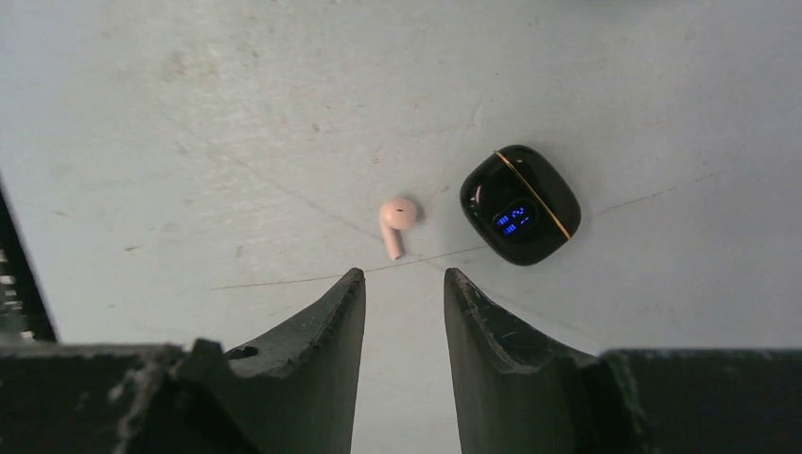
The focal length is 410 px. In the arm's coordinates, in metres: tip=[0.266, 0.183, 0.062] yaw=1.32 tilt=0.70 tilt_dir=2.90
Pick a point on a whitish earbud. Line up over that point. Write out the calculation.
Whitish earbud: pixel (399, 210)
Going straight down, the gripper lands at: (405, 241)
Error right in the image ≈ -0.002 m
Error up in the image ≈ 0.017 m
Image right, in the arm's axes = (cos(yaw), sin(yaw)) = (cos(1.32), sin(1.32)) = (0.248, 0.969)
Image up, in the arm's axes = (-sin(yaw), cos(yaw)) = (-0.969, 0.248)
Move = error right * image right + error up * image up = -0.002 * (0.248, 0.969) + 0.017 * (-0.969, 0.248) = (-0.017, 0.002) m
Target = tip + move = (0.266, 0.183) + (-0.017, 0.002) = (0.249, 0.185) m
Length of the move = sqrt((-0.017)^2 + 0.002^2) = 0.017 m
Lined up to begin with (within 0.02 m)? 0.017 < 0.02, so yes
